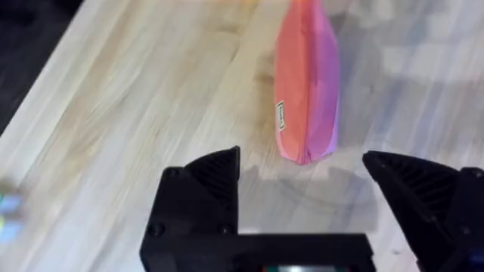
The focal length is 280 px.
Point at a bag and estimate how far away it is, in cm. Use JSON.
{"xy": [307, 90], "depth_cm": 32.0}
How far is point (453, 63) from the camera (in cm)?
38.6
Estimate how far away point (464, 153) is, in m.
0.357
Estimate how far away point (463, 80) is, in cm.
37.8
